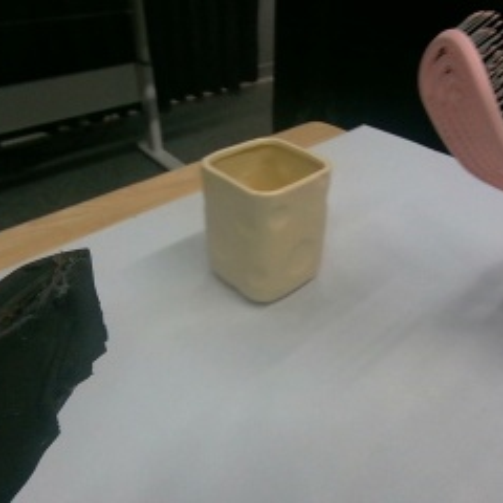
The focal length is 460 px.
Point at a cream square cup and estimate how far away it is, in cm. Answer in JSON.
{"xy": [265, 175], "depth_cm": 40.6}
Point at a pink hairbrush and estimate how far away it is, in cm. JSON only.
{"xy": [476, 97], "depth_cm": 23.5}
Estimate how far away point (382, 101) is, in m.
1.335
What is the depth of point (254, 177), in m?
0.404
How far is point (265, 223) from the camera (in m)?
0.328
